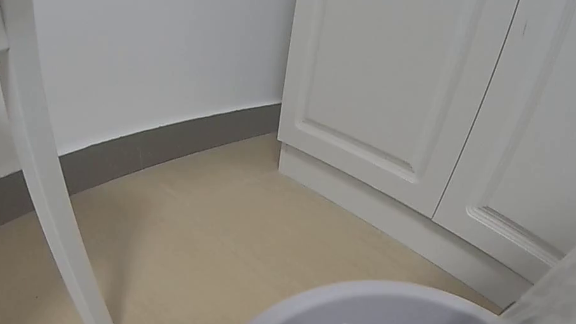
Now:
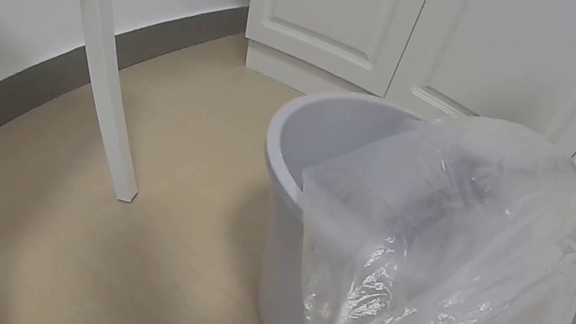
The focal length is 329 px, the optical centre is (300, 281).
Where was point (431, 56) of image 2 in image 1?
[490, 170]
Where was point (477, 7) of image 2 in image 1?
[548, 106]
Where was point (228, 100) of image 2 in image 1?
[251, 214]
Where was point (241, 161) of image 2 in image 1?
[249, 301]
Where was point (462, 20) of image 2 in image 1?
[529, 123]
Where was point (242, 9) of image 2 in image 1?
[276, 107]
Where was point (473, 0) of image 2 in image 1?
[543, 97]
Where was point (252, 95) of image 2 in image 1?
[279, 208]
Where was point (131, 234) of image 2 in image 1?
out of view
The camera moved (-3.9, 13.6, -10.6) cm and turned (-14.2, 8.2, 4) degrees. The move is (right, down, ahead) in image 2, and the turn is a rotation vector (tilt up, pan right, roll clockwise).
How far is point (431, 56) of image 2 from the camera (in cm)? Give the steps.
Same point in image 1: (490, 170)
Lens distortion: too large to triangulate
Depth by eye ≈ 54.7 cm
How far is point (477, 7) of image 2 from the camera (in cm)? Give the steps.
Same point in image 1: (548, 106)
Lens distortion: too large to triangulate
Depth by eye ≈ 43.7 cm
